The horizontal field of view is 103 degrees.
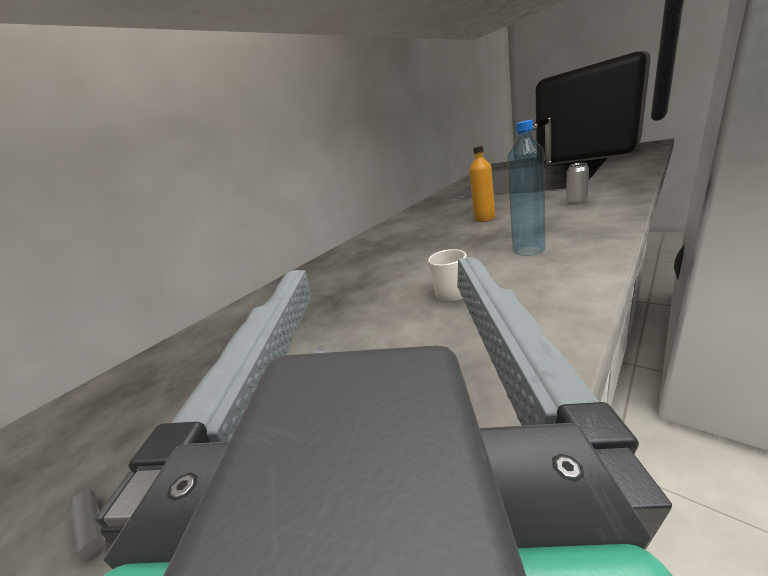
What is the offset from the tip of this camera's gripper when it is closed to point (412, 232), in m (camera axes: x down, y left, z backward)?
(-0.203, -0.108, -0.994)

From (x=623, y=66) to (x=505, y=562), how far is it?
6.128ft

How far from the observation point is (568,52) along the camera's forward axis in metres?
2.451

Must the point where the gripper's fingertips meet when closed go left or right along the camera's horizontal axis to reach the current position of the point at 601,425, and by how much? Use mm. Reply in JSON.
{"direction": "right", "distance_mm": 49}

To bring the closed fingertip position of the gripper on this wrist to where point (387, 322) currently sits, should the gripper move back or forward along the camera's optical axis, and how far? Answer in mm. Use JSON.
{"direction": "forward", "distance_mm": 482}

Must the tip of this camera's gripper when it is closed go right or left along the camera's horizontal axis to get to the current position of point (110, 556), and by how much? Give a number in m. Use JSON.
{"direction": "left", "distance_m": 0.040}

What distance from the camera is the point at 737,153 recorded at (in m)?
0.788

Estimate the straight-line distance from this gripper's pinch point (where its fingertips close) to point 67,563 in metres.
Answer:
0.525

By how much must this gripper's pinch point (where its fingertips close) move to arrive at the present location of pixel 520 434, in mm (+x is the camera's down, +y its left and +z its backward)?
(33, -27, 110)

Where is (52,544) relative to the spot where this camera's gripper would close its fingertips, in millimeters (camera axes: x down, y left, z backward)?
(324, 411, -215)

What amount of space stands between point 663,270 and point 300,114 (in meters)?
2.496

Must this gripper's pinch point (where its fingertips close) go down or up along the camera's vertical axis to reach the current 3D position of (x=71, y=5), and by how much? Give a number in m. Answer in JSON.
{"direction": "up", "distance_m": 0.502}

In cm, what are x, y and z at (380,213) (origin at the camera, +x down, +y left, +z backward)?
(-42.7, 2.0, -177.2)

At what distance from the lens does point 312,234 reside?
145.3cm

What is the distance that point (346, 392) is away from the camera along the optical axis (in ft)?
0.140

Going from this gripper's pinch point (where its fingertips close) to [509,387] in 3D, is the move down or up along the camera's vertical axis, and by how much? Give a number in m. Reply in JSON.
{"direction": "down", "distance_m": 0.037}

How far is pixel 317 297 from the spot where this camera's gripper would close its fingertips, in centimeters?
70.4

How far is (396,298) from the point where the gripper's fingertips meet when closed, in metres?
0.568

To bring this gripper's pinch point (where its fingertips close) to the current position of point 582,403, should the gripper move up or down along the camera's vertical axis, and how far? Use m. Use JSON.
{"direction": "down", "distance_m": 0.033}

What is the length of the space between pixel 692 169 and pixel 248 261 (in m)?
3.163
